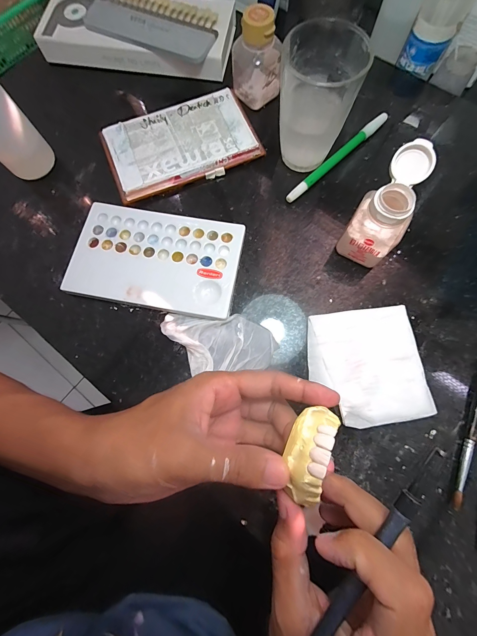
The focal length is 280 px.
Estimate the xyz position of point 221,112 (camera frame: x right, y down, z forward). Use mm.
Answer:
(-18, -216, 295)

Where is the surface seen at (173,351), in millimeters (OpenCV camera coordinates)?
(-57, 30, 248)

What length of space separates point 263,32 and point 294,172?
119 mm

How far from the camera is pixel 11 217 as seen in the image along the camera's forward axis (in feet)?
0.931

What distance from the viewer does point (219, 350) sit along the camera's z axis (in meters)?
0.246

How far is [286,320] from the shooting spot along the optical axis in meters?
0.252

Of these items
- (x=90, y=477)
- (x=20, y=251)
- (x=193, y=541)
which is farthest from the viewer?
(x=193, y=541)

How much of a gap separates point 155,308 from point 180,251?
5.8cm

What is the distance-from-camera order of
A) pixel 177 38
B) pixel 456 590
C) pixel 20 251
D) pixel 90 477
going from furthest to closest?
pixel 177 38 → pixel 20 251 → pixel 456 590 → pixel 90 477

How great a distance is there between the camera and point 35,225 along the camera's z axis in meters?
0.281

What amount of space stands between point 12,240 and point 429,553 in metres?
0.446

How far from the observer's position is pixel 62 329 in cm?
25.4

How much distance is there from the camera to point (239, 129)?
0.290 meters

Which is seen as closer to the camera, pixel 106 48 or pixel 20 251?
pixel 20 251

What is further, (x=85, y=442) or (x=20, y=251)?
(x=20, y=251)

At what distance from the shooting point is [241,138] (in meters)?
0.287

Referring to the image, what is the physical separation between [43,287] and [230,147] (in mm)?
230

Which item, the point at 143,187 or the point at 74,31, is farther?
the point at 74,31

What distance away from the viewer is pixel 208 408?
174mm

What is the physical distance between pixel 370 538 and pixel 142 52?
0.469 m

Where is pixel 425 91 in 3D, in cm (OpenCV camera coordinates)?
(22.6, -27.4, 33.9)

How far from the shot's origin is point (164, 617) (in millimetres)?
316

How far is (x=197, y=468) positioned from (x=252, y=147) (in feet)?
0.952
